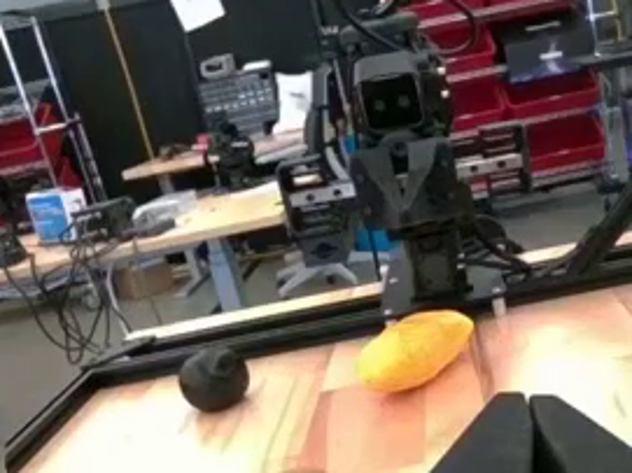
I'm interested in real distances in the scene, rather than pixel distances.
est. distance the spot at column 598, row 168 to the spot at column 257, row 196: 2.89 meters.
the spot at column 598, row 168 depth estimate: 4.56 meters.
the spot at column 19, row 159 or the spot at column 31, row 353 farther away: The spot at column 19, row 159.
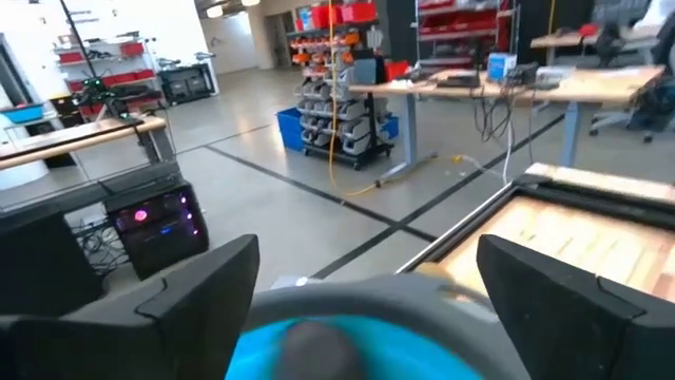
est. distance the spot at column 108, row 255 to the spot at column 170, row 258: 0.44 meters.
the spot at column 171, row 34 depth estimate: 5.54 meters.
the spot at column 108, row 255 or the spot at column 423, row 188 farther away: The spot at column 423, row 188.
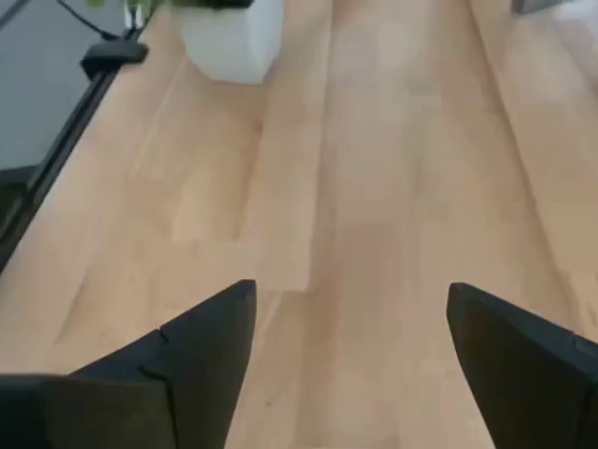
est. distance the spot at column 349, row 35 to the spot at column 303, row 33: 0.05 meters.
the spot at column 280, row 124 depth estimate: 0.31 meters.
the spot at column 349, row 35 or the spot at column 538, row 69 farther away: The spot at column 349, row 35.
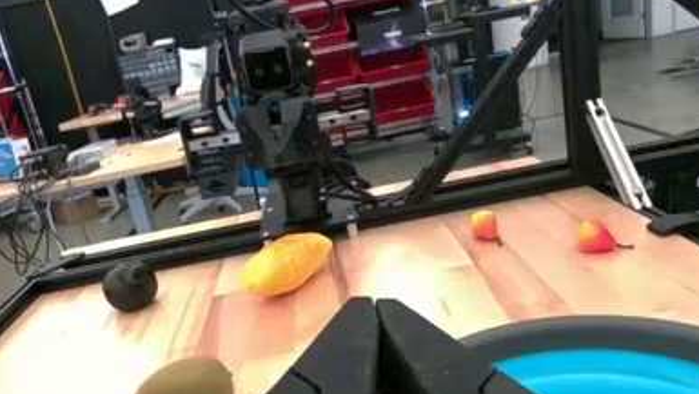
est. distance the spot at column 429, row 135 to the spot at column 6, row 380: 4.45 meters.
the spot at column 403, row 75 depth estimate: 4.73 meters.
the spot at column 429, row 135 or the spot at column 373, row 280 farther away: The spot at column 429, row 135.
